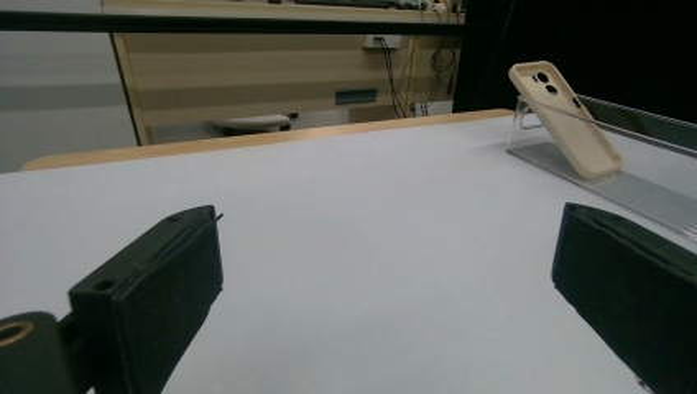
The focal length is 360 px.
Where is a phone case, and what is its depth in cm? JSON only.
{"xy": [536, 77], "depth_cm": 46.4}
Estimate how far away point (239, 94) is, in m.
1.418
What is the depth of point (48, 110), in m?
1.152
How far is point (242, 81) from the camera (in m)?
1.396
